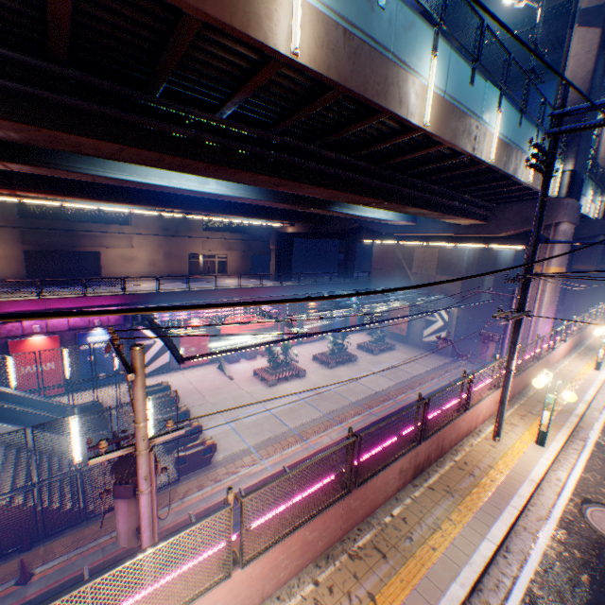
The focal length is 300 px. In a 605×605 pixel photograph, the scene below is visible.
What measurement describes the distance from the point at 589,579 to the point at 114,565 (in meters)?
8.24

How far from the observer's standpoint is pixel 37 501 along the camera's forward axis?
38.2ft

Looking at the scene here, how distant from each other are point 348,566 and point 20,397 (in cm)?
1999

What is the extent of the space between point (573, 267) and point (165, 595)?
124 ft

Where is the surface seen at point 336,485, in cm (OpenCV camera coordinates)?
(67, 368, 608)

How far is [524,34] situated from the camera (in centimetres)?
2752

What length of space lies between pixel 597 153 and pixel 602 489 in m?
32.1

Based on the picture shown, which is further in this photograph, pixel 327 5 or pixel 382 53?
pixel 382 53

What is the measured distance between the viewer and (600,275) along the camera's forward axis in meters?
37.2

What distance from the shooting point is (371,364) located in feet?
102

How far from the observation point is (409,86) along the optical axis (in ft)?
27.5

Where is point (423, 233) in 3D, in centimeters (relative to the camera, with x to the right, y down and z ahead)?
(993, -572, 2492)

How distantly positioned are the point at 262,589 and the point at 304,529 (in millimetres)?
1020

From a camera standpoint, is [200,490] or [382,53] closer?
[382,53]

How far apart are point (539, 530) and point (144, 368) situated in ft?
29.5

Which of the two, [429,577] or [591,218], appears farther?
[591,218]

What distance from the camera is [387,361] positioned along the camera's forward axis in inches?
1260

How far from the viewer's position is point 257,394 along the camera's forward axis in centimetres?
2362

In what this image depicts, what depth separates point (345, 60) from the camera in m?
6.84

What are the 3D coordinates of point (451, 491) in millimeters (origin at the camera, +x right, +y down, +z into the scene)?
(3643, 4615, 7402)

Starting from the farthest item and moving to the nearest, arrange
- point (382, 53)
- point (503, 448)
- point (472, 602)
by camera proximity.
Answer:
point (503, 448)
point (382, 53)
point (472, 602)

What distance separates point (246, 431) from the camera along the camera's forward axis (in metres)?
19.0

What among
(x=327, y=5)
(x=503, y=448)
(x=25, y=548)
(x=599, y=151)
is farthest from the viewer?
(x=599, y=151)
